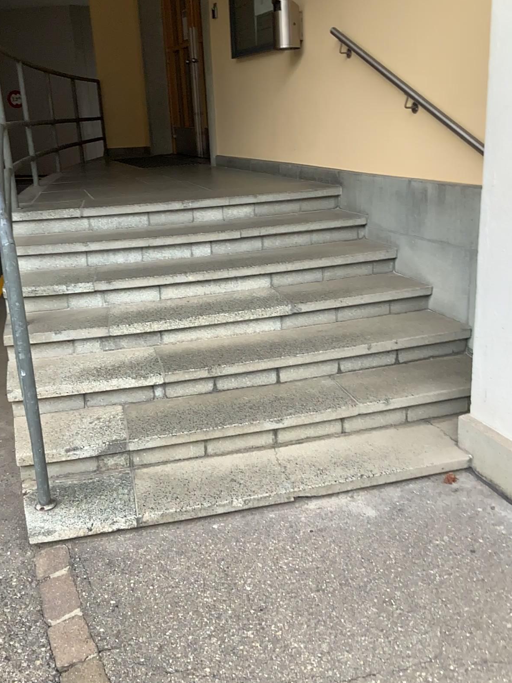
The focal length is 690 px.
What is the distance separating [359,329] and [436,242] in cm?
61

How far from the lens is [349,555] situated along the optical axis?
7.66ft

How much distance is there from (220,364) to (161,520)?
896mm

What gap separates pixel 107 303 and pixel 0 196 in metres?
1.08

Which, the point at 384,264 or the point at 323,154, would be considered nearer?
the point at 384,264

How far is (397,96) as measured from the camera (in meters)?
3.67

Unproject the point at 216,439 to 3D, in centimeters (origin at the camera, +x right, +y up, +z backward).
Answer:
(-16, -41, -288)

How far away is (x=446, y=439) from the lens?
9.52 feet

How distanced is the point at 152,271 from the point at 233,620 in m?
2.04

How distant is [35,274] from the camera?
3.59 metres

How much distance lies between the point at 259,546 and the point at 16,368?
3.81ft

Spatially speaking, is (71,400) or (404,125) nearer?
(71,400)

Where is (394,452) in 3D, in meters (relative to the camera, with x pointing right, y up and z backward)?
(0.57, -0.45, -2.83)

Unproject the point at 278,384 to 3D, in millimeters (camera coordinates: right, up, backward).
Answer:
(101, -194, -3125)

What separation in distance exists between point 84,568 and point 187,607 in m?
0.41

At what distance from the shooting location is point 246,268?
3.73m

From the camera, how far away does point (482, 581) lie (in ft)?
7.16

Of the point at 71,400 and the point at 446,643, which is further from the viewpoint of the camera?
the point at 71,400

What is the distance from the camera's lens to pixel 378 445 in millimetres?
2869

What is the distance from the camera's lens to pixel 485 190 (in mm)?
2420

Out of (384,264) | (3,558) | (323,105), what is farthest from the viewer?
(323,105)

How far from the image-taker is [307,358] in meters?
3.25

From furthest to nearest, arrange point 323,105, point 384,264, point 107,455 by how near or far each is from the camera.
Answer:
1. point 323,105
2. point 384,264
3. point 107,455
